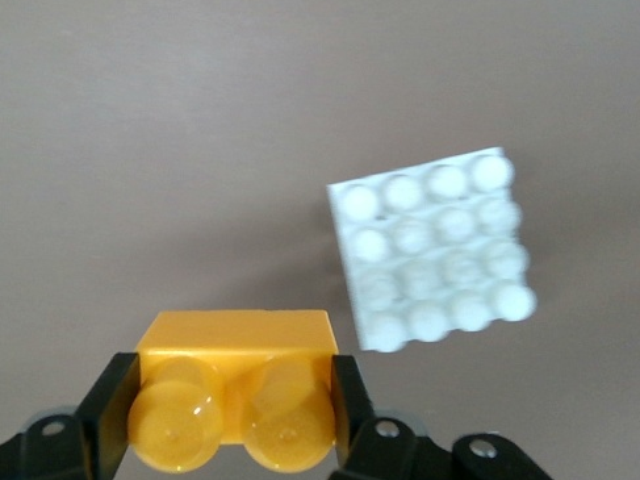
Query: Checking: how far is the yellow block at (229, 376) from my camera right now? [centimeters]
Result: 14.7 centimeters
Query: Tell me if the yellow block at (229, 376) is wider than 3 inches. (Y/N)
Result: N
